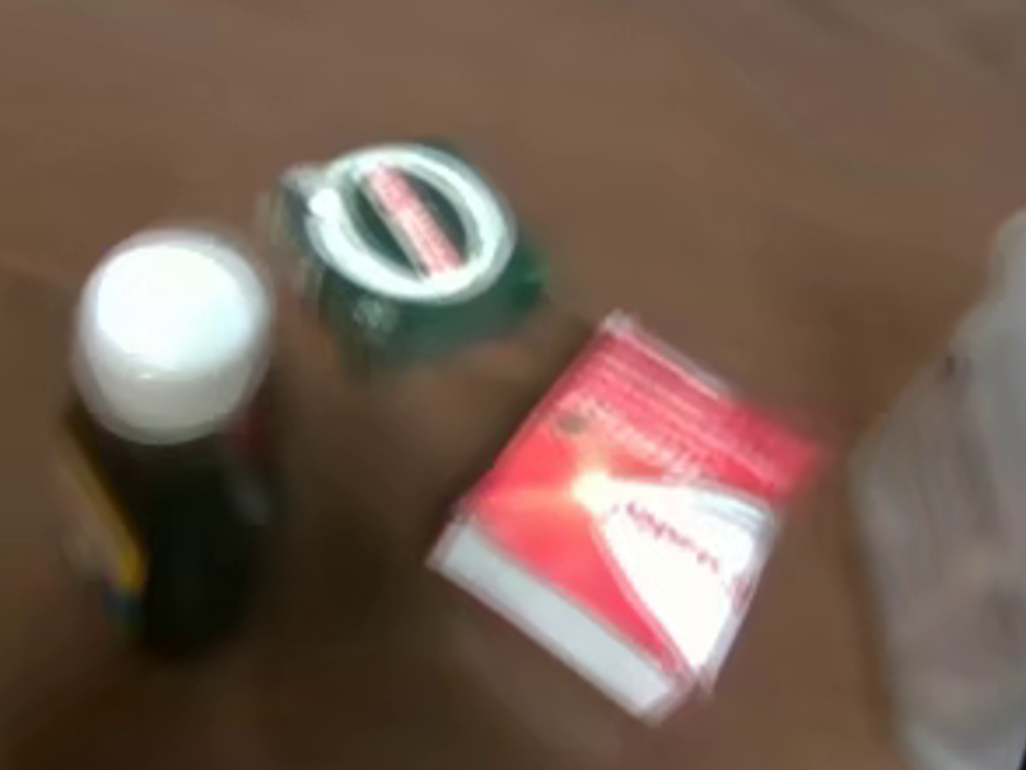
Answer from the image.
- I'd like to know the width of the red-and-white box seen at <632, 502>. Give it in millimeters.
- About 68 millimeters, judging by the image.
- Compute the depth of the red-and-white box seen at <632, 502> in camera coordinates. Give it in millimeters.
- I'd estimate 281 millimeters.
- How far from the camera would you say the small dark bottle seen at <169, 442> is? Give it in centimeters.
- 19.3 centimeters, roughly.
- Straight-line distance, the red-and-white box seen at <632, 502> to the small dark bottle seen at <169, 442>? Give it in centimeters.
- Roughly 12.9 centimeters in a straight line.
